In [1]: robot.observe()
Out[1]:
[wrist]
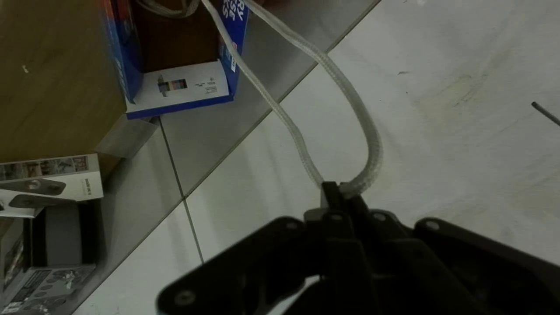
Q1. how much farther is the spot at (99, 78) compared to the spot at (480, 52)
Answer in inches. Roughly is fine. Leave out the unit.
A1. 11

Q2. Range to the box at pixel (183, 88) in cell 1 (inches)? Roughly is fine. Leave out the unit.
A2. 20

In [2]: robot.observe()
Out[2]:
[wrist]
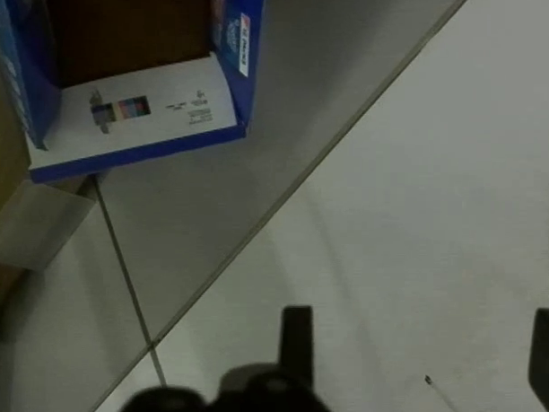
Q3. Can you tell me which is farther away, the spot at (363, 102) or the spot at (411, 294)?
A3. spot at (363, 102)

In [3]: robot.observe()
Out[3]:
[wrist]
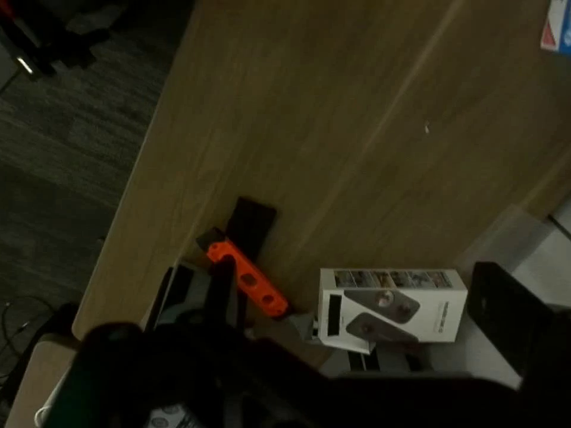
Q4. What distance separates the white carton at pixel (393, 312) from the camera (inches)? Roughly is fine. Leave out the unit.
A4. 29

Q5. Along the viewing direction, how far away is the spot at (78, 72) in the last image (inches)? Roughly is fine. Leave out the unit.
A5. 50

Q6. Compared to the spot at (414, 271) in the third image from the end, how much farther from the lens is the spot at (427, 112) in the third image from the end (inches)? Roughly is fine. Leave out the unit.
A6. 12

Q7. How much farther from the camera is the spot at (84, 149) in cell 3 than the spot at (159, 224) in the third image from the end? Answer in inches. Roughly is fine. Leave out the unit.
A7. 26

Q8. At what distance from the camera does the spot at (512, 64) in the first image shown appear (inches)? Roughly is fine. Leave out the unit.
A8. 14

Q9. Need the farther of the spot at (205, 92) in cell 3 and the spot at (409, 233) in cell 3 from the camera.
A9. spot at (409, 233) in cell 3

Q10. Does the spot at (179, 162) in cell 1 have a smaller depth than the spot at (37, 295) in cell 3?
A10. yes

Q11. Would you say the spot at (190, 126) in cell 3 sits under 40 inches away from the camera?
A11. yes

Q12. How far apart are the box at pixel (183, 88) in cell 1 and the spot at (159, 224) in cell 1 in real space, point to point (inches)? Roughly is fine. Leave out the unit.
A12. 14

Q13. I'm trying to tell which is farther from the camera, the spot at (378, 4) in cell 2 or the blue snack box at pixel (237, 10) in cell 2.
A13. spot at (378, 4) in cell 2

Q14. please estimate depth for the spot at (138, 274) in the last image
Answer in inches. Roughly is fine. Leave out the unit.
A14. 30

